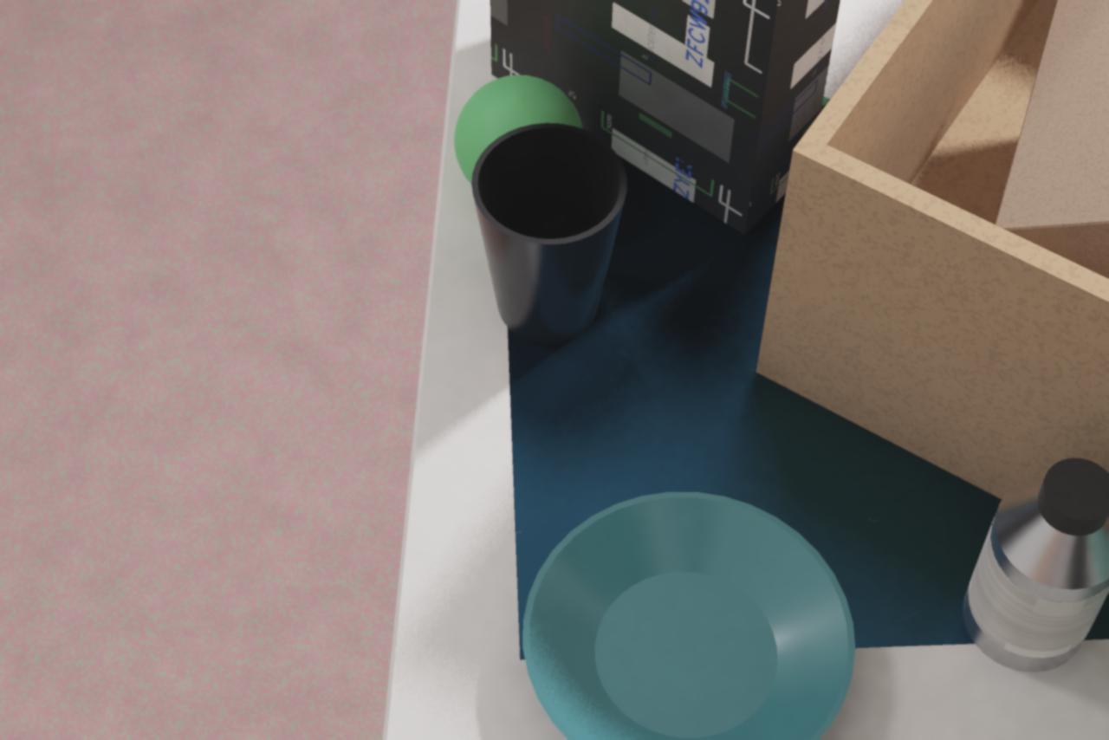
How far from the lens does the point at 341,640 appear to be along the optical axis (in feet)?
6.506

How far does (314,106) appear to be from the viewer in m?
2.356

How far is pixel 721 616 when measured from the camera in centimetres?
94.4

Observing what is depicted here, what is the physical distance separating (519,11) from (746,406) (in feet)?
0.784

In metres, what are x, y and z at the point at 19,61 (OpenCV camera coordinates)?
(-0.616, -0.355, 2.388)

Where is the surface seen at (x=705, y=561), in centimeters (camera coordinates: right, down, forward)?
(7.0, 8.8, 95.7)

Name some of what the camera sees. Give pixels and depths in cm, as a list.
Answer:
- plate [688,626]: 94.1 cm
- cup [548,203]: 102.3 cm

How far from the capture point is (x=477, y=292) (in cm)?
104.9

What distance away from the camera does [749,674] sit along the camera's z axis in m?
0.928

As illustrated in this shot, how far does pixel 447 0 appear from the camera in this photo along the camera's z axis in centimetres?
245.0

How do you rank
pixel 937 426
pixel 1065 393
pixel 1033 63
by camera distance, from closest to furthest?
pixel 1065 393
pixel 937 426
pixel 1033 63

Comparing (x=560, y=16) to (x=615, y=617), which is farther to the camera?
(x=560, y=16)

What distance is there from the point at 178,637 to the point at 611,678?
113.1 cm

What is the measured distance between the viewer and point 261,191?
7.502 feet

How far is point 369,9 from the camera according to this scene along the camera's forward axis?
96.08 inches

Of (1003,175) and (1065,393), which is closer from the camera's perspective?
(1065,393)

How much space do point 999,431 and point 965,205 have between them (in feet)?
0.575
